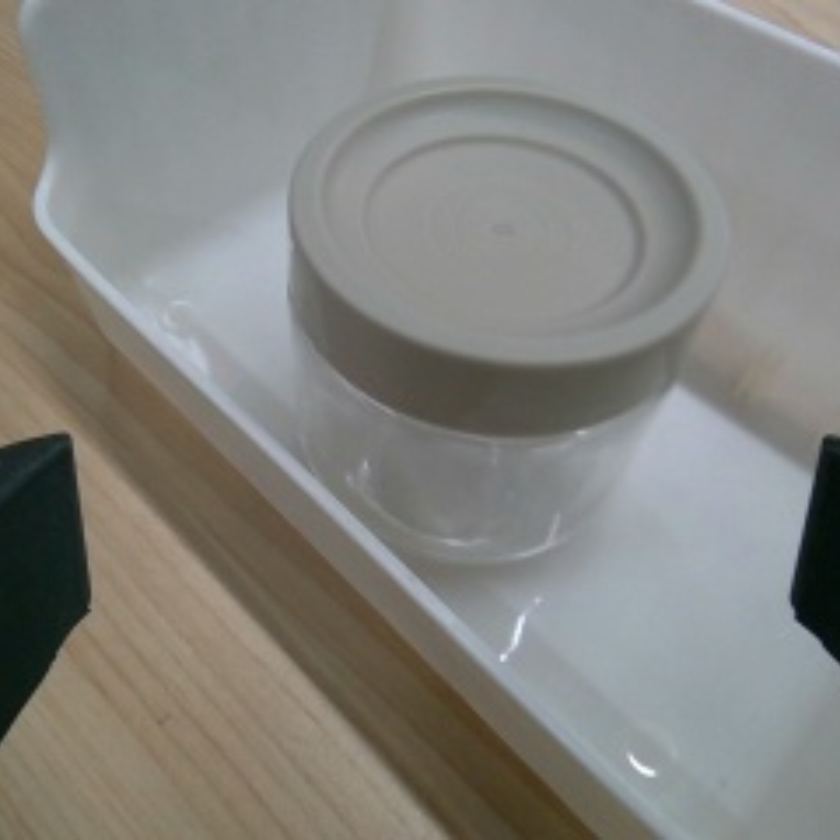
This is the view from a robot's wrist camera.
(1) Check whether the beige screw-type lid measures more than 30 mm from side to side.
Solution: yes
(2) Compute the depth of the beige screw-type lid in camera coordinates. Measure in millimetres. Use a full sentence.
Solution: The beige screw-type lid sits 143 mm from the camera.
